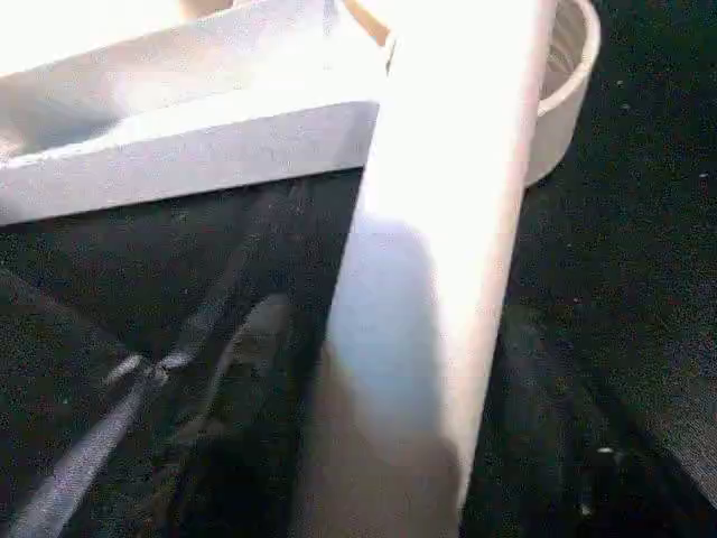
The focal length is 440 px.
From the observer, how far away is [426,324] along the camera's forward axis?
8.4 centimetres

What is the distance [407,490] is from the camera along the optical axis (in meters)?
0.077

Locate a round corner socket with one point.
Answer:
(566, 79)

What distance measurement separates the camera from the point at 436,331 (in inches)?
3.28
